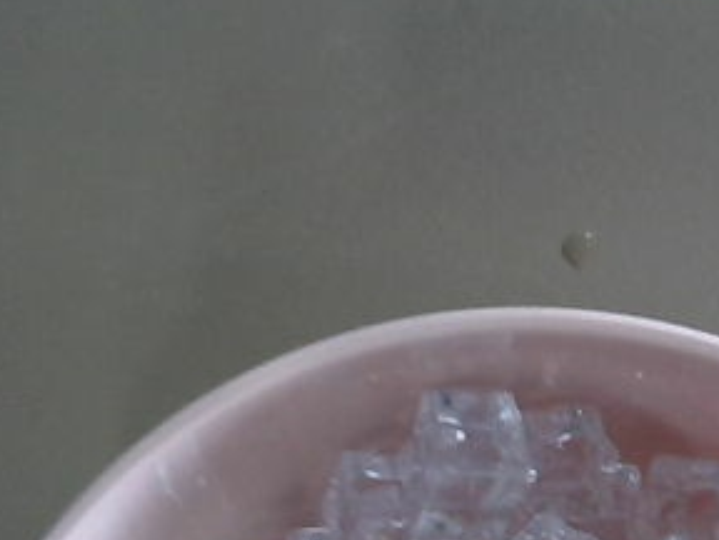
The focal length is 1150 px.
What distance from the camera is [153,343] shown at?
0.979 feet

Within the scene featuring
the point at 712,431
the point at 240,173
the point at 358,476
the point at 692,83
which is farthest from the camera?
the point at 240,173

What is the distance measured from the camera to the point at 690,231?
273 millimetres

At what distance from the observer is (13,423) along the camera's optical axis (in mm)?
305

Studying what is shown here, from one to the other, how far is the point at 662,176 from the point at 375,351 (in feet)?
0.387

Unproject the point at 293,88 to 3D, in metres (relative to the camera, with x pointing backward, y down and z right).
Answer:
(-0.295, -0.045, -0.016)

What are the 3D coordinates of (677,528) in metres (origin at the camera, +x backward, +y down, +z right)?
(-0.230, 0.053, 0.065)

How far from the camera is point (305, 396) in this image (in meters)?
0.202

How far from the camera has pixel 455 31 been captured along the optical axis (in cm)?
28.7

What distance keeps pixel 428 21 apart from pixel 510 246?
0.193ft

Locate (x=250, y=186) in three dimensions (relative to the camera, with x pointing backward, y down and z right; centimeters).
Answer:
(-29.6, -2.1, -2.7)

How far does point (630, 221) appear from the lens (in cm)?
27.6

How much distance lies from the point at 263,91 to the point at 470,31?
0.177ft

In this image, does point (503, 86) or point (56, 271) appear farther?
point (56, 271)

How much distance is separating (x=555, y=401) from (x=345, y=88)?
0.336 ft

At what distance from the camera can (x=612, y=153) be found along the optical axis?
278 millimetres

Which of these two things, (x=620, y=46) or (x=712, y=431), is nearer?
(x=712, y=431)

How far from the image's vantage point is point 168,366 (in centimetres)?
29.7

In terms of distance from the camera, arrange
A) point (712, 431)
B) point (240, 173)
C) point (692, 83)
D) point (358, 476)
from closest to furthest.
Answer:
point (712, 431)
point (358, 476)
point (692, 83)
point (240, 173)

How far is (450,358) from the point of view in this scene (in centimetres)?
20.2

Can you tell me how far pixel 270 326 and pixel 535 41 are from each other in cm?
9.6
